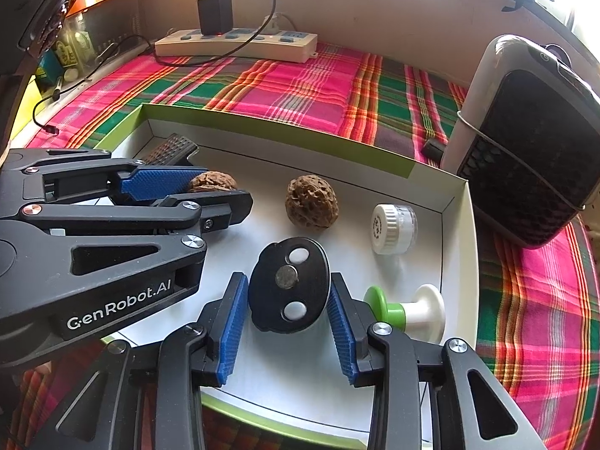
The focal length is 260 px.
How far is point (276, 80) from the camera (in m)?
0.259
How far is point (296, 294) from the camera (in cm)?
10.5
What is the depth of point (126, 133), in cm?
16.6
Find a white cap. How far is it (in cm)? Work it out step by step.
Position in the image: (395, 223)
Opposite edges: (393, 204), (393, 254)
Span in pixels = 254 − 204 = 50 px
True span ≈ 2.5 cm
Depth = focal length × true span ÷ span in pixels = 260 × 2.5 ÷ 50 = 13.0 cm
